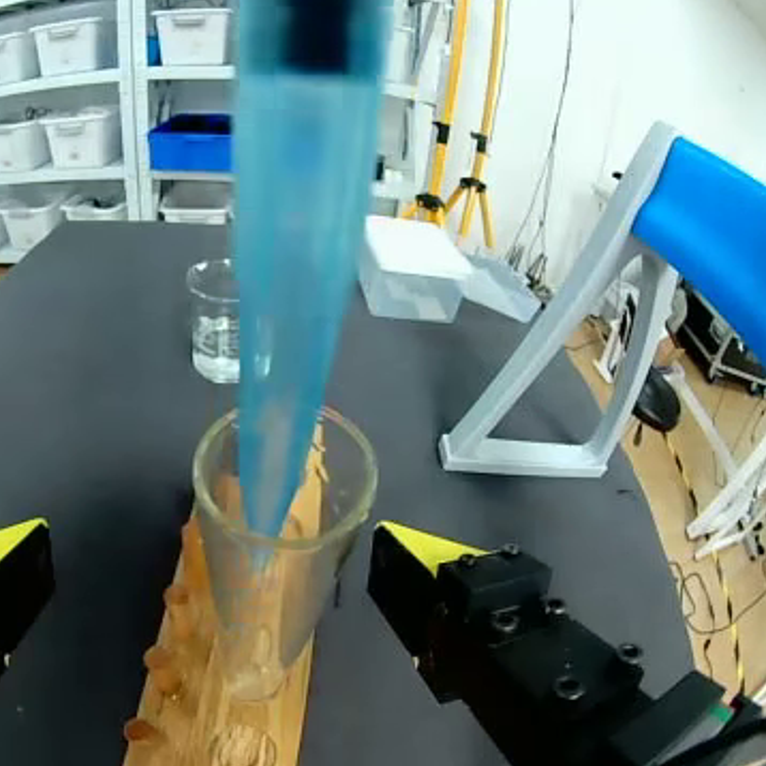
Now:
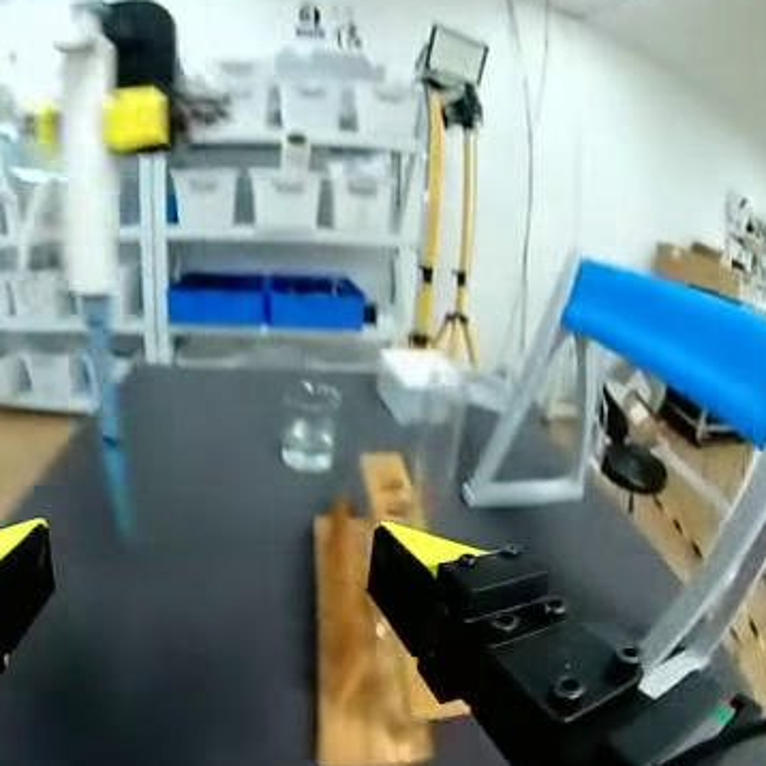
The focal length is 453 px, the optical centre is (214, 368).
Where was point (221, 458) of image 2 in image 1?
[118, 358]
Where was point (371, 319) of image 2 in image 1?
[378, 174]
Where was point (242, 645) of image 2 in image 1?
[62, 664]
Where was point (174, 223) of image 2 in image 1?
[156, 64]
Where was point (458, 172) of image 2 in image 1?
[486, 32]
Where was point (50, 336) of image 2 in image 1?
[28, 188]
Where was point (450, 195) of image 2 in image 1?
[475, 56]
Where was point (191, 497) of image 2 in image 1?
[62, 418]
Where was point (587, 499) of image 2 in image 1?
[605, 476]
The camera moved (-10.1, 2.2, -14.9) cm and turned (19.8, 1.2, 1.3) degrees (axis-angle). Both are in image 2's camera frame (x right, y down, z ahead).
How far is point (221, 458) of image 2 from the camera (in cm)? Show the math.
Match in image 1: (118, 358)
Lens distortion: small
With the camera's turn undone = (118, 358) rotated by (-19.8, -1.2, -1.3) degrees = (104, 523)
Disparity in x = 104 − 221 = -117 px
Pixels from centre = 104 − 214 = -110 px
Depth = (focal length × move right − pixels from centre × move ahead) / disparity = (453 × (-10.1) − (-110) × (-14.9)) / (-117) = (-4575.3 − 1639) / (-117) = -6214.3 / (-117) = 53.1 cm
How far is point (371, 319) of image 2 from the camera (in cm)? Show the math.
Match in image 1: (378, 174)
Lens distortion: too large to triangulate
Estimated depth ≈ 196.7 cm
